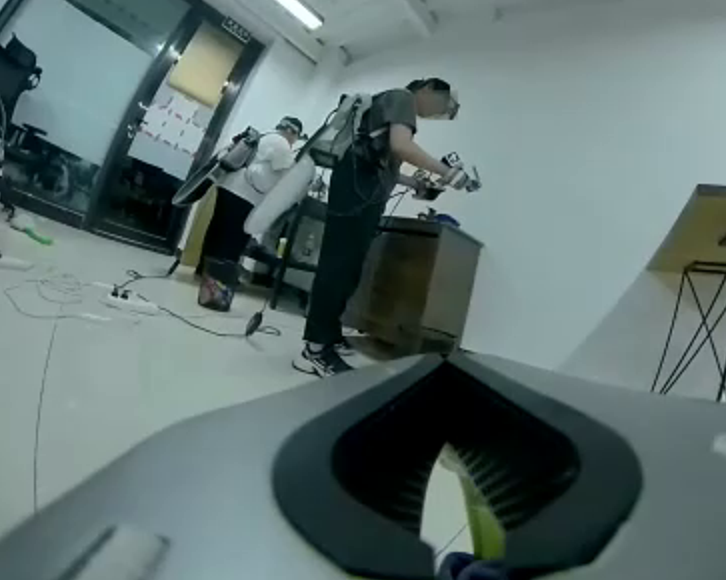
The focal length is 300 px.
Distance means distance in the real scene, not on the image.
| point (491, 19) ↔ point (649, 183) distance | 76.5 in. |
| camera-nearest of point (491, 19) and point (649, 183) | Point (649, 183). |
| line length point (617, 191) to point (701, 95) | 31.2 in. |
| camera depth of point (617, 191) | 44.3 in. |
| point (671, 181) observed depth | 36.3 in. |
